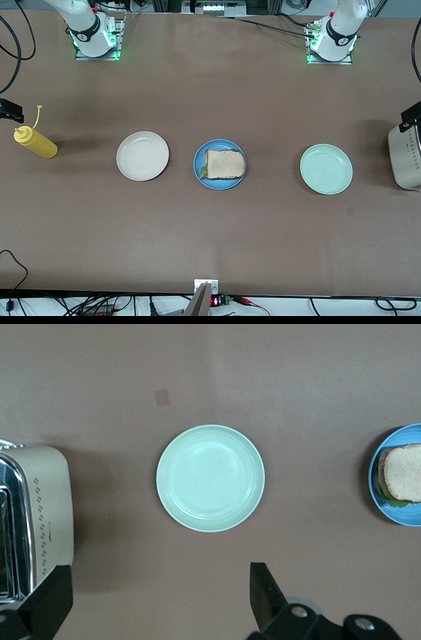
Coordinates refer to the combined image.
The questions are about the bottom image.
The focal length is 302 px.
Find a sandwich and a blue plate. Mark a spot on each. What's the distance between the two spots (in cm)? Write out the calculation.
Sandwich: at (405, 470), depth ≈ 54.9 cm
Blue plate: at (399, 514), depth ≈ 58.0 cm
Offset in the image plane ≈ 8.8 cm
Depth offset = 58.0 - 54.9 = 3.1 cm
Distance = √(offset in the image plane² + depth offset²) = √(8.8² + 3.1²) = 9.3 cm
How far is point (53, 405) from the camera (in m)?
0.55
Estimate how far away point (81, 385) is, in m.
0.55
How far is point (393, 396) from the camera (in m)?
0.57
